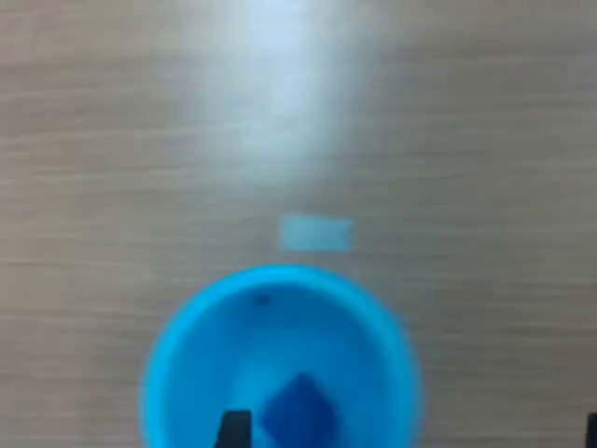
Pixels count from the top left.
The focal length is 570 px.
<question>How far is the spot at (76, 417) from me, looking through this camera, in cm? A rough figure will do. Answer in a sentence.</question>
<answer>Seen from the camera, the spot at (76, 417) lies at a depth of 29 centimetres.</answer>
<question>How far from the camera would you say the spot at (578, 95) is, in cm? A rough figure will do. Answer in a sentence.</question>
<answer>The distance from the camera to the spot at (578, 95) is 26 centimetres.</answer>
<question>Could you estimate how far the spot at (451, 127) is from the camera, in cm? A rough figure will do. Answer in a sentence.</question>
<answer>The spot at (451, 127) has a depth from the camera of 27 centimetres.</answer>
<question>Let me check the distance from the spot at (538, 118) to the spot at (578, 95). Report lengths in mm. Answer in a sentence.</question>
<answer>From the spot at (538, 118) to the spot at (578, 95) it is 20 millimetres.</answer>
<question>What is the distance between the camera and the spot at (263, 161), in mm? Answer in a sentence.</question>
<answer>The camera sees the spot at (263, 161) at a depth of 280 millimetres.</answer>
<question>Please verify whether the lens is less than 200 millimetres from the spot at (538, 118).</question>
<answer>no</answer>
